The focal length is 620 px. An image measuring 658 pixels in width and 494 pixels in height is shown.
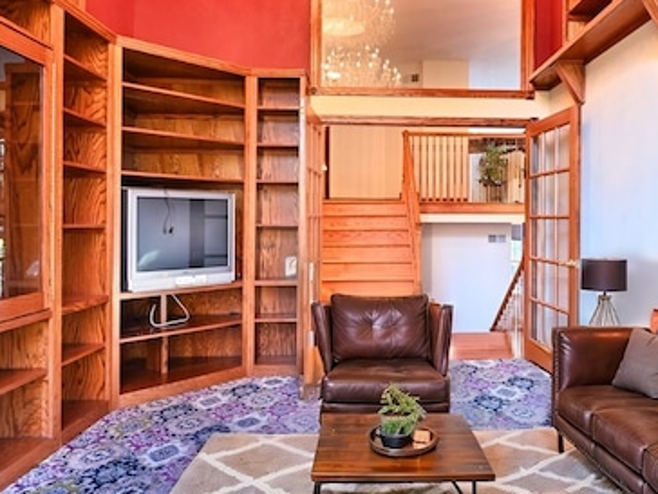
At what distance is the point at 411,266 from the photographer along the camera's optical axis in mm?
8073

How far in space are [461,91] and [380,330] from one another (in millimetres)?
3170

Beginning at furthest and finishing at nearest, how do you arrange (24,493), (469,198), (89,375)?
1. (469,198)
2. (89,375)
3. (24,493)

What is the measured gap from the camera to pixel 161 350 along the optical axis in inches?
215

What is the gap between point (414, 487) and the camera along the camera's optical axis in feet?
10.4

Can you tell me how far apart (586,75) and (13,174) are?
4.58m

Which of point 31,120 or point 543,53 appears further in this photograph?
point 543,53

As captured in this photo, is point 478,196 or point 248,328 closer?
point 248,328

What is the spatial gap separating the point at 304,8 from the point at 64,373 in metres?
4.13

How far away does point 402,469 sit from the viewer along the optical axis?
8.19 feet

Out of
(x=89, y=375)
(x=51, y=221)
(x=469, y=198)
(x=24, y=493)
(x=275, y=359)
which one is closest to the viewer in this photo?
(x=24, y=493)

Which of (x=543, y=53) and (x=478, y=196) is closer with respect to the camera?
(x=543, y=53)

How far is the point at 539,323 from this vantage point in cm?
618

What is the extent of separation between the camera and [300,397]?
4995 mm

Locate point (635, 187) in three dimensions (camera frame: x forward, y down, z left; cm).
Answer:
(450, -45, -232)

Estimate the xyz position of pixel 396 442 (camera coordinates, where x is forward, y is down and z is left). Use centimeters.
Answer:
(269, 85, -30)

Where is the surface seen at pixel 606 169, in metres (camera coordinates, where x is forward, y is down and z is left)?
(5.04, -0.66, -2.34)

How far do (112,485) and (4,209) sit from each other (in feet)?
5.12

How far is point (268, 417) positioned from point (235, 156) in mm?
2555

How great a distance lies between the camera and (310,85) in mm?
6394

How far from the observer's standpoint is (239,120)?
5.95m

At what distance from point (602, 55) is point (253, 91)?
300cm

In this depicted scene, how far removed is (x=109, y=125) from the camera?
15.8 ft
